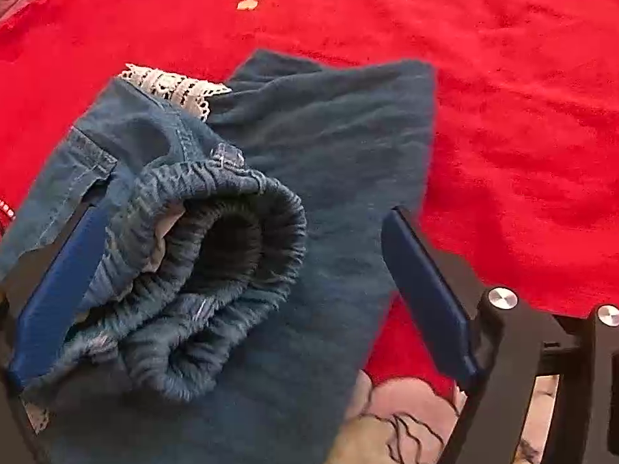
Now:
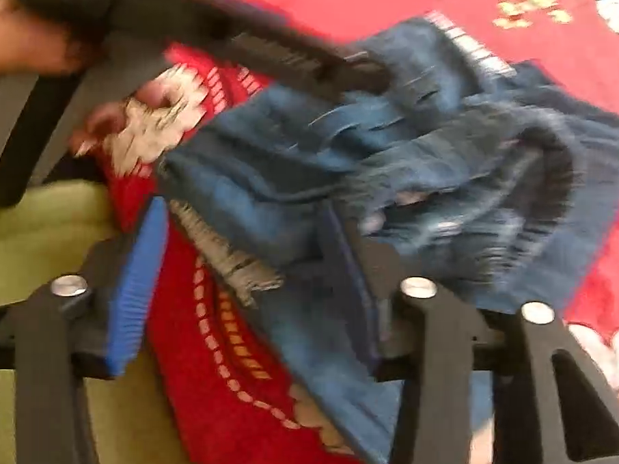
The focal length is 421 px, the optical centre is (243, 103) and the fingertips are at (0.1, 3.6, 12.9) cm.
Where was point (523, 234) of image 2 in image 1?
[232, 312]
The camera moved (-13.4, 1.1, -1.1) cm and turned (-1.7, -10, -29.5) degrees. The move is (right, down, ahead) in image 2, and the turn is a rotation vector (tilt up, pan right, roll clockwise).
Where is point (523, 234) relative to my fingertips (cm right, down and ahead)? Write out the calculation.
Match in image 1: (232, 312)
Lens distortion: too large to triangulate
Depth by eye ≈ 15.2 cm
Right of the camera ≈ 12.6 cm
Down from the camera ≈ 5.9 cm
From the fingertips = (right, down, depth) − fingertips = (12.6, 5.9, 15.2) − (0.1, 3.6, 12.9) = (12.5, 2.3, 2.3) cm
Is that point where the fingertips would close? no
